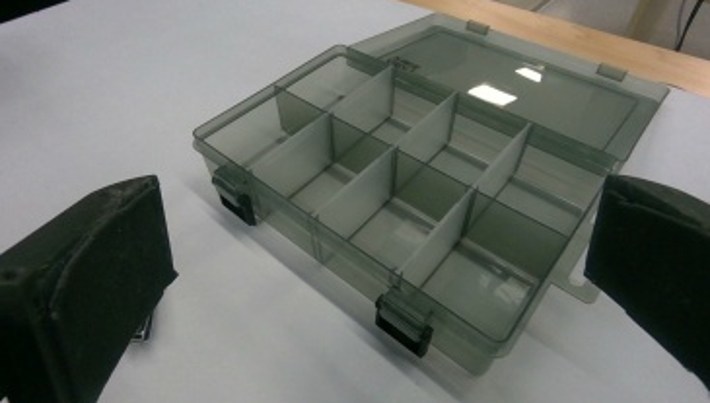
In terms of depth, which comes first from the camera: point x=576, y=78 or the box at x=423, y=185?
That would be the box at x=423, y=185.
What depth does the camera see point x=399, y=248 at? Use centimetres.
It's 23.3 centimetres away.
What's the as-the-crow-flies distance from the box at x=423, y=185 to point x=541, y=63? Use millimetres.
186 millimetres
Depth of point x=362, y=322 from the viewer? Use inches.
Maybe 8.1 inches.
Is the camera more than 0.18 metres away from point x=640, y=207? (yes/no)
no
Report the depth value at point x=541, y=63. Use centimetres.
That's 33.8 centimetres.
